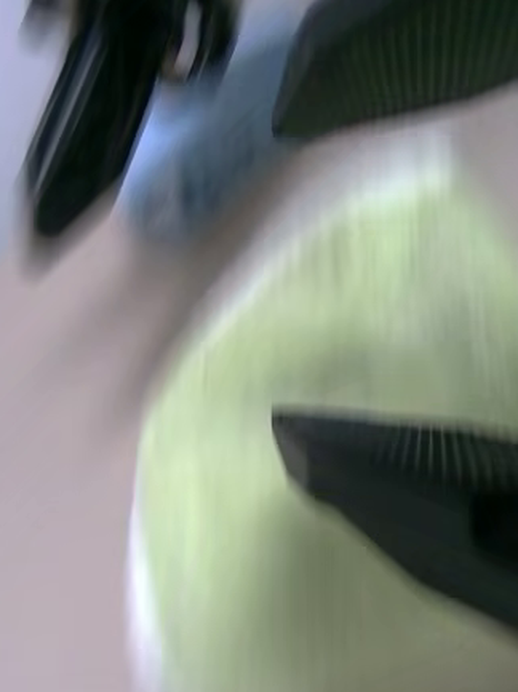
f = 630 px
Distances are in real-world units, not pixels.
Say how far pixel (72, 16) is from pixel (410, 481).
18.9 centimeters or so.

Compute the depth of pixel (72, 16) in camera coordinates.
Looks like 19.4 centimeters.

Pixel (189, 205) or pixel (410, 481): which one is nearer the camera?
Should be pixel (410, 481).

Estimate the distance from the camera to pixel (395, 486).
I'd estimate 6.7 centimeters.

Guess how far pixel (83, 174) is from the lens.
Around 19.2 centimeters.

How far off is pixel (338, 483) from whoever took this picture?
About 7.6 centimeters from the camera.

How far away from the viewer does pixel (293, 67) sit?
Looks like 8.7 centimeters.

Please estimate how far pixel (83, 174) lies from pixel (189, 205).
That's roughly 15.0 centimeters.

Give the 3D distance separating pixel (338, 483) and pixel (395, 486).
About 1.0 centimeters, straight-line.

